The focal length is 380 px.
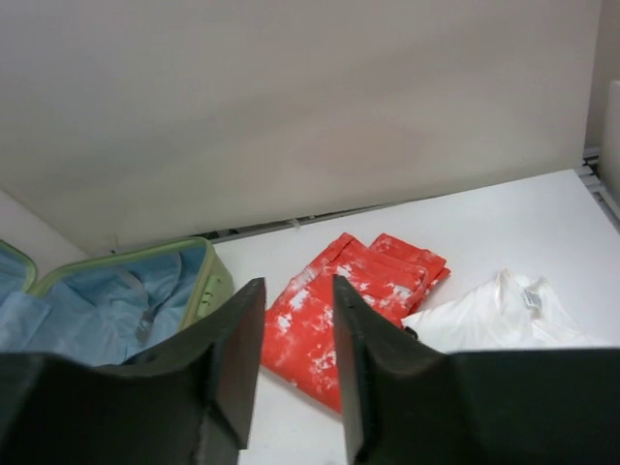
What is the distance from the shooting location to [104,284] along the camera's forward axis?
79.8cm

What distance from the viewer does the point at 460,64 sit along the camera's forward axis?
585 millimetres

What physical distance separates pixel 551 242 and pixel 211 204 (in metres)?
0.646

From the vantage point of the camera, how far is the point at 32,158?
79.4 centimetres

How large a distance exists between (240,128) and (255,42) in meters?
0.156

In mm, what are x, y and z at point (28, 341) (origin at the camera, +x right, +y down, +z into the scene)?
(-543, 203, 725)

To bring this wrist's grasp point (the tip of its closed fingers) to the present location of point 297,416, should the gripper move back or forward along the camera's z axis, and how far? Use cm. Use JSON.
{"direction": "forward", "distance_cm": 36.6}

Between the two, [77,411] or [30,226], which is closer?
[77,411]

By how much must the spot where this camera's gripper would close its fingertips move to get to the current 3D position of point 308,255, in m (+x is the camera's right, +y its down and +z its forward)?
(-0.001, 0.018, 0.583)

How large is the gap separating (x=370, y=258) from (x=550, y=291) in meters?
0.254

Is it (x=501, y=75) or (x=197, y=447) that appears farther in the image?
(x=501, y=75)

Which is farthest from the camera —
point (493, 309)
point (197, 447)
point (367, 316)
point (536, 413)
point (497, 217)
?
point (497, 217)

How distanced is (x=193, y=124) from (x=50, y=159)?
0.342 meters

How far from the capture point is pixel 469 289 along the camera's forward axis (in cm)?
56.1

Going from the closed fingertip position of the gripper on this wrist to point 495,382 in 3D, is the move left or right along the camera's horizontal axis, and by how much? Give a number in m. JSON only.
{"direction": "right", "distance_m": 0.021}

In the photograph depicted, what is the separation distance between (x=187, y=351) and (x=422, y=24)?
23.91 inches

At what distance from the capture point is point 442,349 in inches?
18.74

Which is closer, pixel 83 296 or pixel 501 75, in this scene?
pixel 501 75

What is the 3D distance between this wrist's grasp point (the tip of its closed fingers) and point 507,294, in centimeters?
42.4

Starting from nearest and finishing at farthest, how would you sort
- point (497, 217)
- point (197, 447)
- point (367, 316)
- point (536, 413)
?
1. point (536, 413)
2. point (197, 447)
3. point (367, 316)
4. point (497, 217)

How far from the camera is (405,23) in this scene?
1.819ft

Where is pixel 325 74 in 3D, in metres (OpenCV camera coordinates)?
(0.021, -0.261, 0.617)

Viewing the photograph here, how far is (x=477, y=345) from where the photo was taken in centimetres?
46.6

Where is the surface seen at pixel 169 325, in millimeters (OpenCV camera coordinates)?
(-260, 163, 695)

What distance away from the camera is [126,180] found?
815 millimetres

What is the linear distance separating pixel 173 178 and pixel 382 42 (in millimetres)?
487

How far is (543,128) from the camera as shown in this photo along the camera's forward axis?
639 mm
